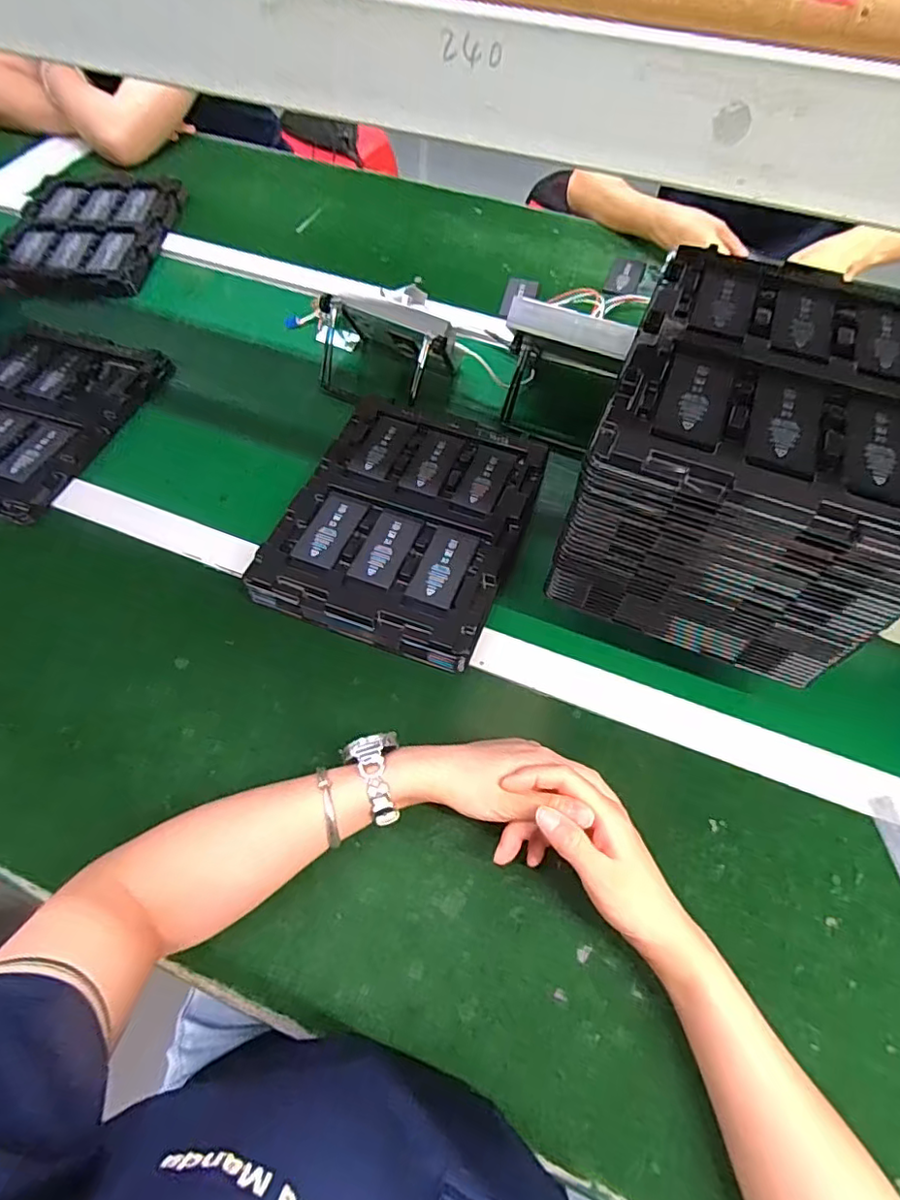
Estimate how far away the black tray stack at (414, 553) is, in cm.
58.4
